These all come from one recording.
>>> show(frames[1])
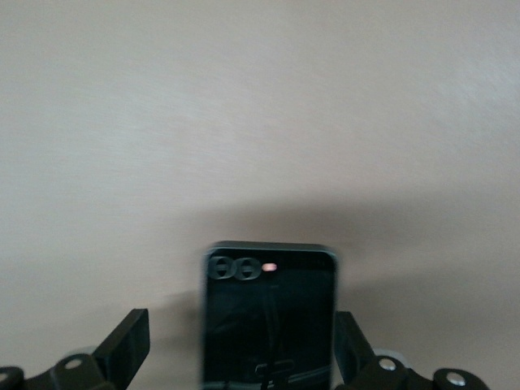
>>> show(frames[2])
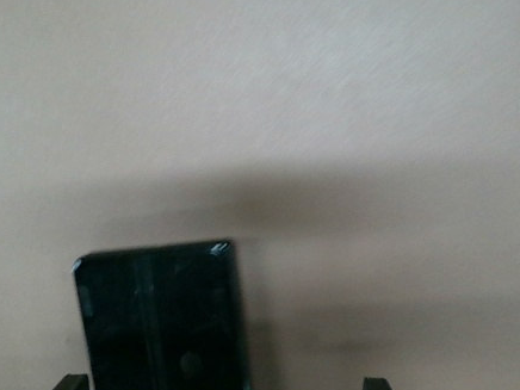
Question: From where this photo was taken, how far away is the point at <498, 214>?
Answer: 7.5 inches, roughly.

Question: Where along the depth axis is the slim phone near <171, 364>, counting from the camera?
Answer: 7.8 inches or so.

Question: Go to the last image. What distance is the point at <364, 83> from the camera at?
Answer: The point at <364, 83> sits about 7.4 inches away.

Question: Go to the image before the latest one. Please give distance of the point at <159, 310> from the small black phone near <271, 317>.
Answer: 2.6 inches or so.

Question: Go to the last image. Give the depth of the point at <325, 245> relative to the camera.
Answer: Close to 7.8 inches.

